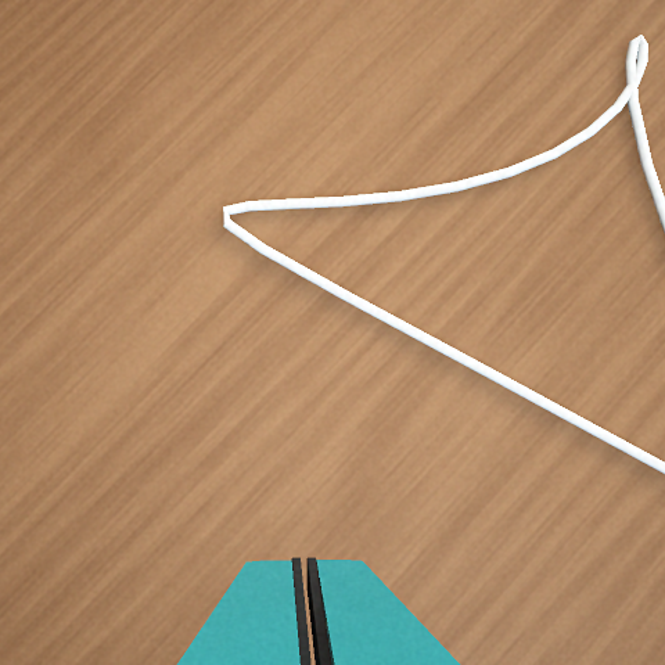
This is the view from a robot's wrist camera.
- the spot at (x=527, y=130) horizontal side vs hand: Right.
- Hand cam up/down from the tool axis for the spot at (x=527, y=130): Up.
- the spot at (x=527, y=130) depth along approach from fingertips: 5.9 inches.
